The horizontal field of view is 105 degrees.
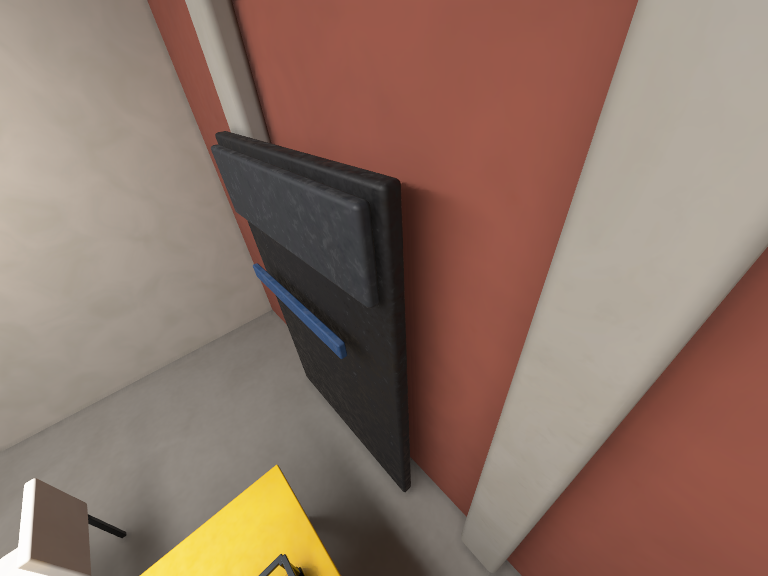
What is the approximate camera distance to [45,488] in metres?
1.628

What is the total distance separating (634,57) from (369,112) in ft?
2.527

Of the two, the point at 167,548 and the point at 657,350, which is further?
the point at 167,548

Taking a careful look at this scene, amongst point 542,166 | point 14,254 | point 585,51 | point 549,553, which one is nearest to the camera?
point 585,51

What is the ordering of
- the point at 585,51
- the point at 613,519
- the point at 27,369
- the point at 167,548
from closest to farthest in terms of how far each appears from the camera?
the point at 585,51 < the point at 613,519 < the point at 167,548 < the point at 27,369

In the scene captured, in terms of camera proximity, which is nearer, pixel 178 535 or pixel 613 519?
pixel 613 519

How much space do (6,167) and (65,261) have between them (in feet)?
2.388

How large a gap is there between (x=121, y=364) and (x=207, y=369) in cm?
79.0

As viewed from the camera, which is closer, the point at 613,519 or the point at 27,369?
the point at 613,519

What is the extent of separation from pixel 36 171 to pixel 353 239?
9.129 ft

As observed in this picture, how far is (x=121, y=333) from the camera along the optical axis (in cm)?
291.2

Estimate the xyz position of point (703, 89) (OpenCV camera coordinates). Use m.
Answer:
(0.399, -0.248, 0.369)

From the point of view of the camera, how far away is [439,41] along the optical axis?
0.722 metres

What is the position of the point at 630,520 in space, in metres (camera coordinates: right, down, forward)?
(0.804, 0.758, 0.962)

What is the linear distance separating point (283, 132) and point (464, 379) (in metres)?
1.501

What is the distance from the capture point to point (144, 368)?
3.197m

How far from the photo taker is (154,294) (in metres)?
2.962

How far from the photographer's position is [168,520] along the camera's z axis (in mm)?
2170

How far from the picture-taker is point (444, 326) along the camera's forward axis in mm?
1240

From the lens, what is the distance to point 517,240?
80.8 centimetres

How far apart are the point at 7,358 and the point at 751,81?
4190mm

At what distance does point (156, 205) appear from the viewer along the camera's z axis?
2671 mm

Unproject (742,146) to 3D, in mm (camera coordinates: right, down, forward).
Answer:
(445, -176, 367)
